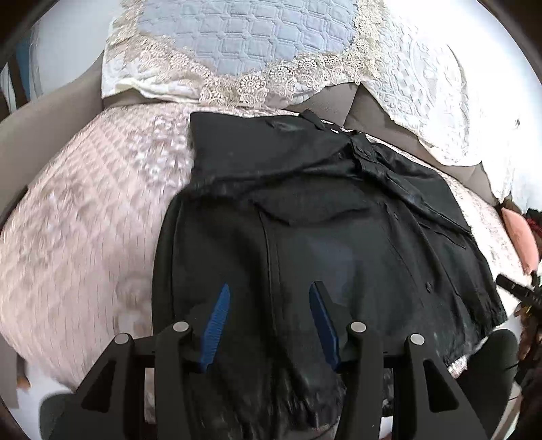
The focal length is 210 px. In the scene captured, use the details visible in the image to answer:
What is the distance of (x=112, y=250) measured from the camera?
15.0 cm

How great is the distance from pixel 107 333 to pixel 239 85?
48.9cm

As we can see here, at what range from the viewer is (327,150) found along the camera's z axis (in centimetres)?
28.9

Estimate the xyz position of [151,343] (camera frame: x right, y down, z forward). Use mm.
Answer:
(-47, 45, 65)

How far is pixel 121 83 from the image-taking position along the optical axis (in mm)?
311

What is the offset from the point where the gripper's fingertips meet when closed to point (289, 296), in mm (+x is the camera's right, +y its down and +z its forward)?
(16, 10, 8)

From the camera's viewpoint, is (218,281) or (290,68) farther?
(290,68)

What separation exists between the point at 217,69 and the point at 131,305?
477mm

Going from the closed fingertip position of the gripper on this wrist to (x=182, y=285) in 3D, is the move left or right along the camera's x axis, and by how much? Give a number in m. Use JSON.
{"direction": "left", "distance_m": 0.061}

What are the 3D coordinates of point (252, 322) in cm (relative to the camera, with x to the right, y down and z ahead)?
(-1.0, 6.2, 13.2)

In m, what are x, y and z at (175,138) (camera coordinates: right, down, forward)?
(-0.146, -0.148, 0.282)

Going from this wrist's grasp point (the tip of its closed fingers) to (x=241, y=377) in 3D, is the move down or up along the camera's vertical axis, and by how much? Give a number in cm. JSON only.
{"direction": "down", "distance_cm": 5.9}

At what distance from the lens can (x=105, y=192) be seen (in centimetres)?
18.6

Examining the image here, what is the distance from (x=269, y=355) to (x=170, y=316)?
7.1 centimetres

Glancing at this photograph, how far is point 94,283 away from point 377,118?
70.8cm

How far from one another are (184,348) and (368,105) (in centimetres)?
66.7

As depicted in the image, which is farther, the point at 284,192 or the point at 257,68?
the point at 257,68

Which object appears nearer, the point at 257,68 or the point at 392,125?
the point at 257,68

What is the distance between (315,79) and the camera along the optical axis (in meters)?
0.390

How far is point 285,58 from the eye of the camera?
0.351 meters

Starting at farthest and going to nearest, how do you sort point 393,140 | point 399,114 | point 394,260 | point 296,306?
point 393,140 > point 399,114 > point 394,260 > point 296,306

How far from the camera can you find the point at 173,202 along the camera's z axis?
0.178 metres

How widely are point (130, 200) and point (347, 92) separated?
0.568 meters

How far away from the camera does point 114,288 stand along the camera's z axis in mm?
132

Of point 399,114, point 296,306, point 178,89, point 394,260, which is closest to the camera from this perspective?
point 296,306

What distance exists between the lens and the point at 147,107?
357 mm

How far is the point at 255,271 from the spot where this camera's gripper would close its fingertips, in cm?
2.2
